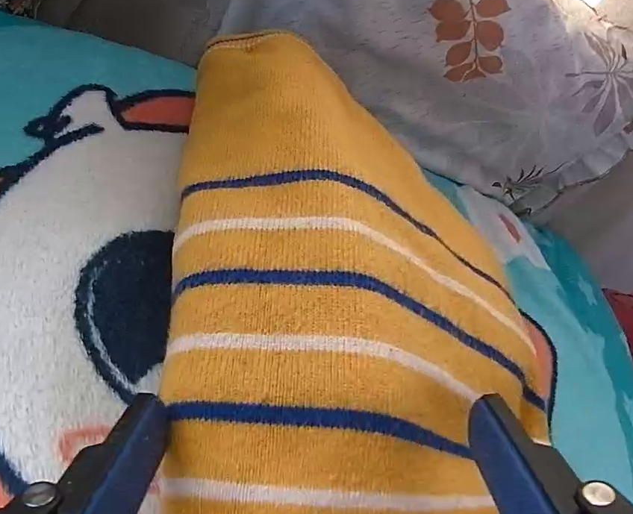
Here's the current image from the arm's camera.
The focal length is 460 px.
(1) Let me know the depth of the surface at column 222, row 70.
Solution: About 21.0 cm
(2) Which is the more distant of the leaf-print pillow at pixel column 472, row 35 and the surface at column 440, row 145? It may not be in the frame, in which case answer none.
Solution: The surface at column 440, row 145
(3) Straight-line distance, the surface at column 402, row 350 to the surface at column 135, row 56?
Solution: About 26.4 cm
